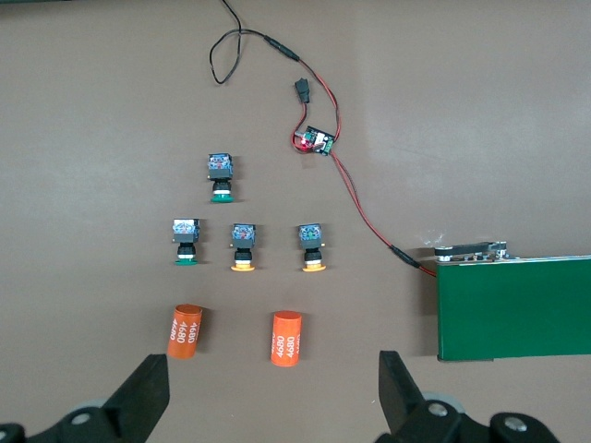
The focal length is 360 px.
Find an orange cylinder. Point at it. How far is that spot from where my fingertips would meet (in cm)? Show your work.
Where the fingertips would meet: at (276, 360), depth ≈ 16.4 cm
Orange cylinder: at (286, 320), depth ≈ 58.1 cm
Forward = object depth - fingertip depth = 58.1 - 16.4 = 41.7 cm
Right of the fingertips ≈ -0.9 cm
Down from the fingertips ≈ 9.2 cm
Total distance = √(forward² + right² + down²) = √(41.7² + (-0.9)² + 9.2²) = 42.7 cm
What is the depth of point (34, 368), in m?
0.64
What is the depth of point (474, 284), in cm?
54.1
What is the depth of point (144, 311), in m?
0.63
